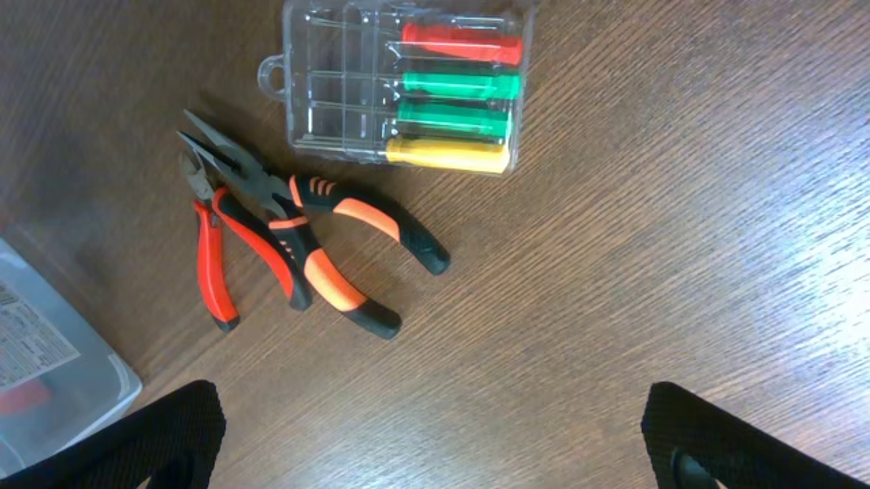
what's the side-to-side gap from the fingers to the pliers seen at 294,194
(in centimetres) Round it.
That's 7 centimetres left.
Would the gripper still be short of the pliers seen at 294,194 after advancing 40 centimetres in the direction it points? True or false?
false
